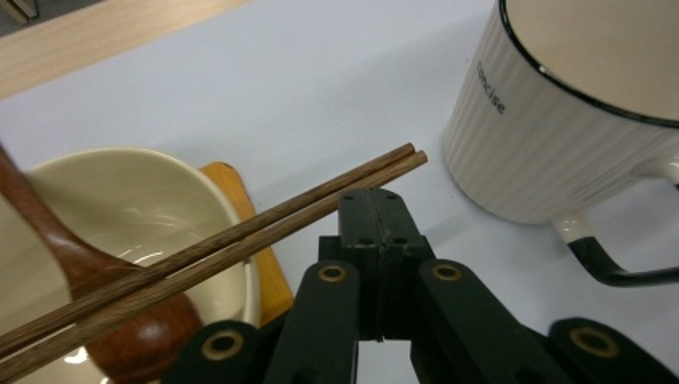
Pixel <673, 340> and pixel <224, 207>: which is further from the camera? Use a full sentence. Of pixel <673, 340> and pixel <224, 207>, the one sitting further away is pixel <673, 340>.
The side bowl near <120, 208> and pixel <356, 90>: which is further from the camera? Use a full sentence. Of the side bowl near <120, 208> and pixel <356, 90>, the one sitting further away is pixel <356, 90>.
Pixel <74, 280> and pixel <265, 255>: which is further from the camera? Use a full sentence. Of pixel <74, 280> and pixel <265, 255>, the one sitting further away is pixel <265, 255>.
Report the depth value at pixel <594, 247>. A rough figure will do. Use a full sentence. The distance from the camera to pixel <594, 247> is 0.15 m.
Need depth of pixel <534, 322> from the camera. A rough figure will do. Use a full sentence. Relative to the camera, pixel <534, 322> sits at a depth of 0.17 m.
